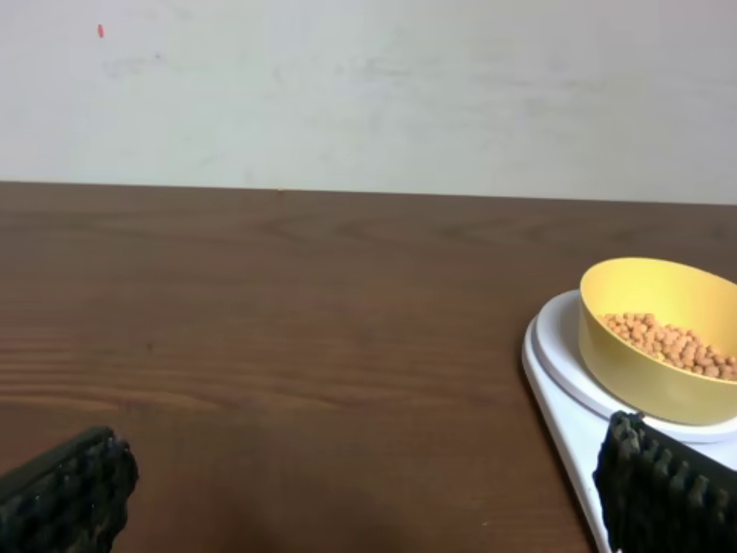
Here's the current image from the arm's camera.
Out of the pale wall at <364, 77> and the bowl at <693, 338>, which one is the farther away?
the pale wall

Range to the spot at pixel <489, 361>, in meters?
0.368 meters

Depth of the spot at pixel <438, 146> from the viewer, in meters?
0.599 meters

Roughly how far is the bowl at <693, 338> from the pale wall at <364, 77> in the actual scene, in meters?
0.406 meters

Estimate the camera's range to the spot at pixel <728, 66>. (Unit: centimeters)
58.1 centimeters

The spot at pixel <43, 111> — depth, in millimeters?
537 millimeters

